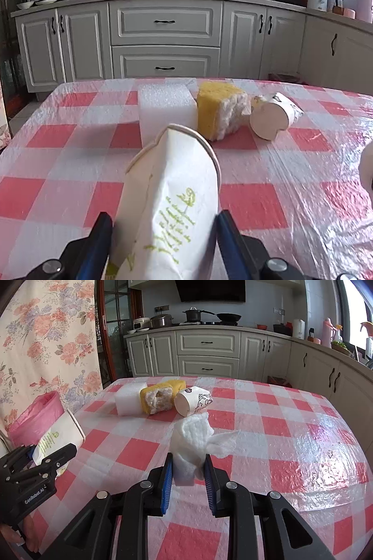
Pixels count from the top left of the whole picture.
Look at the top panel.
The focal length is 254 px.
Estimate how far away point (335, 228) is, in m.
0.184
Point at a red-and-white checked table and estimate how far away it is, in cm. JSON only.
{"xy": [269, 214], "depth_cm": 20.3}
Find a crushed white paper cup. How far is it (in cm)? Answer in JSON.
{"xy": [166, 230], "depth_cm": 8.9}
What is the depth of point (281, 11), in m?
1.347
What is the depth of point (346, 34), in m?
0.933
